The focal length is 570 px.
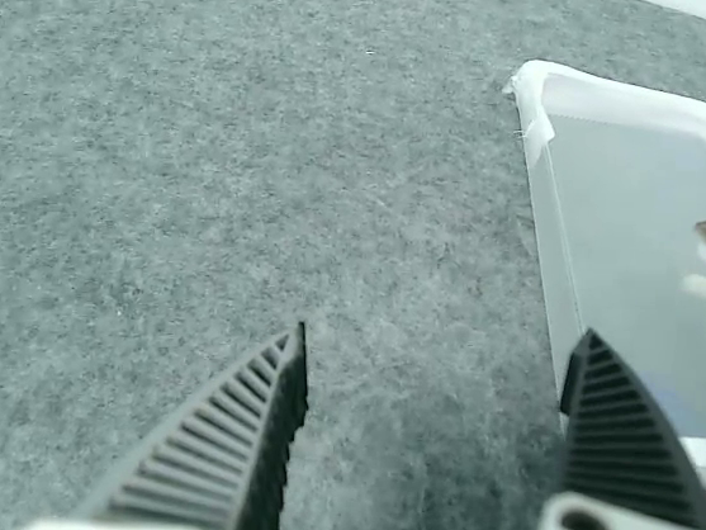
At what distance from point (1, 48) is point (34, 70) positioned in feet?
0.082

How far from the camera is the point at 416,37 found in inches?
12.72

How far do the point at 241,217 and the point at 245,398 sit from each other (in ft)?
0.516

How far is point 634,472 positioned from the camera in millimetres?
85

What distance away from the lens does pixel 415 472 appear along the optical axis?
0.203 meters

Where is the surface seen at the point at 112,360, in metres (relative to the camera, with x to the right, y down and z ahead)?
(-0.089, 0.036, 0.215)

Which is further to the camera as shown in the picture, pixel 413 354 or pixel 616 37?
pixel 616 37

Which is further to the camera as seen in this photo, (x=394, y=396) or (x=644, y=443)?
(x=394, y=396)

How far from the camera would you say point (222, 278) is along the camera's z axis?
0.236 metres

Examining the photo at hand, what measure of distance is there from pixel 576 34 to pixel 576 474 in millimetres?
315

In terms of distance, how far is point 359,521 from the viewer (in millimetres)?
194

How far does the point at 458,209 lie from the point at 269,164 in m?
0.091

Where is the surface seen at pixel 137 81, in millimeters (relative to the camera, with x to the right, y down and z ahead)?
(-107, -91, 290)

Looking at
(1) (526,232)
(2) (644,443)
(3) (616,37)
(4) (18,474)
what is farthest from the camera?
(3) (616,37)

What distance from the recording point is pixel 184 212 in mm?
252

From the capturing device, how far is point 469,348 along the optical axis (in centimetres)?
22.8

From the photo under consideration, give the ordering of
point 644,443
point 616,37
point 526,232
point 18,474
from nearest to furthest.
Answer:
1. point 644,443
2. point 18,474
3. point 526,232
4. point 616,37

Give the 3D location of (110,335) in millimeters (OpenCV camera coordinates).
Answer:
(-92, 27, 220)

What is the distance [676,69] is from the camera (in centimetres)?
32.7

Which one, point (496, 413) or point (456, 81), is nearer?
point (496, 413)

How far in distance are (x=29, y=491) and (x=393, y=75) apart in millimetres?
246

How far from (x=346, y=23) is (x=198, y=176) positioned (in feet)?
0.435

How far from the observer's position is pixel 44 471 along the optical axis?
0.194 metres
